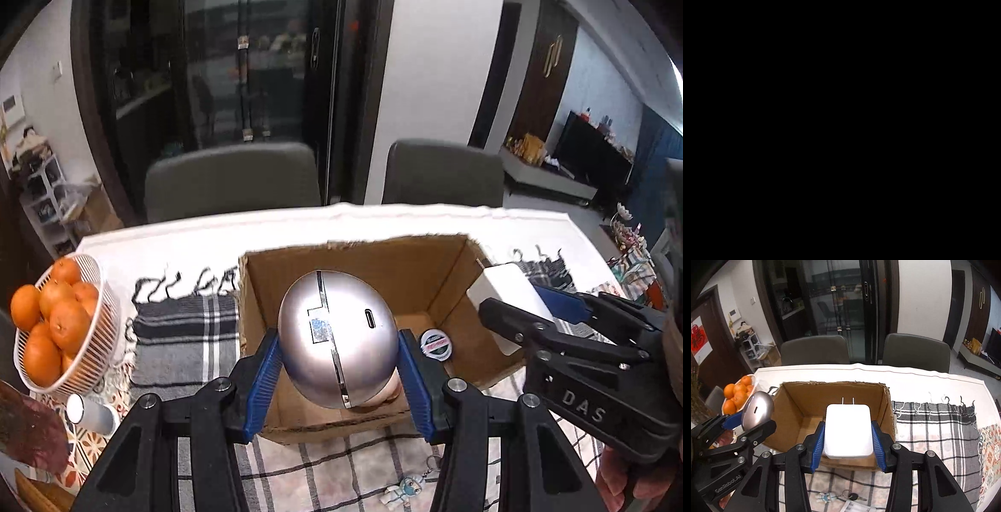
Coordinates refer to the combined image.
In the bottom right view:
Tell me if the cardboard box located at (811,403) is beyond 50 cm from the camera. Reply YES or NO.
NO

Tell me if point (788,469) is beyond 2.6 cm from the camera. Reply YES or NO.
YES

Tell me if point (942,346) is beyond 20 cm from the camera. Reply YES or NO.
YES

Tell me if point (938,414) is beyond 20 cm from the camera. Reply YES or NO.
YES

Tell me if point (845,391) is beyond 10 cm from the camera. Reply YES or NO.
YES

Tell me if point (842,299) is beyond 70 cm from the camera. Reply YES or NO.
YES

